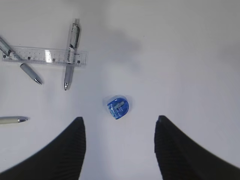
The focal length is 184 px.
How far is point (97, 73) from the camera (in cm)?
38.4
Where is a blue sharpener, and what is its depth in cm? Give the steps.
Position in the image: (117, 107)
Opposite edges: (110, 112), (128, 102)
Span in the image = √((128 − 110)² + (112 − 102)²) = 21 px
Actual span ≈ 4.1 cm
Depth = focal length × actual span ÷ span in the image = 184 × 4.1 ÷ 21 = 35.9 cm
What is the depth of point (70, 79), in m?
0.383
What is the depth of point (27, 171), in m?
0.064
